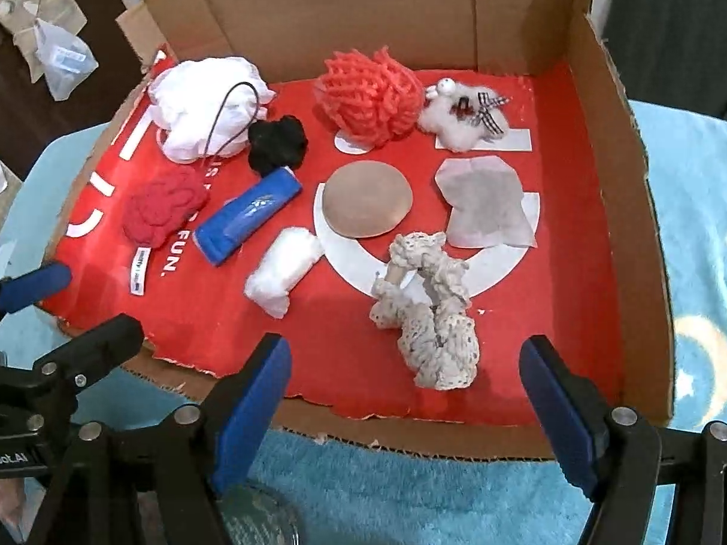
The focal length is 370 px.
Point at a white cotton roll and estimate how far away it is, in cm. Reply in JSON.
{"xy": [284, 268], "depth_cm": 18.6}
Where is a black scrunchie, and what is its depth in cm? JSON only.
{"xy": [278, 146], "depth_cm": 22.5}
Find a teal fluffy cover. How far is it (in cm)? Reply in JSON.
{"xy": [706, 280], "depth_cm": 17.1}
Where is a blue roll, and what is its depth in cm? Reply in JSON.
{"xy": [251, 215], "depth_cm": 21.3}
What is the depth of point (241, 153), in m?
0.27
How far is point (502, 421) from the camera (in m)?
0.15
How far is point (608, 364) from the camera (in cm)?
13.9
